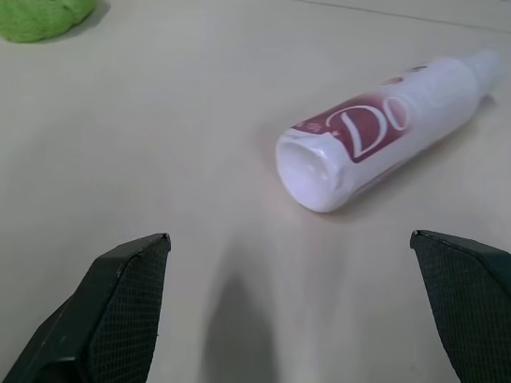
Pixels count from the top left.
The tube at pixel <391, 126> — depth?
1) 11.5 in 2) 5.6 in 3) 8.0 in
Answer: 2
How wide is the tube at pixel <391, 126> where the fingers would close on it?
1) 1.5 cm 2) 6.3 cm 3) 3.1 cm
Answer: 3
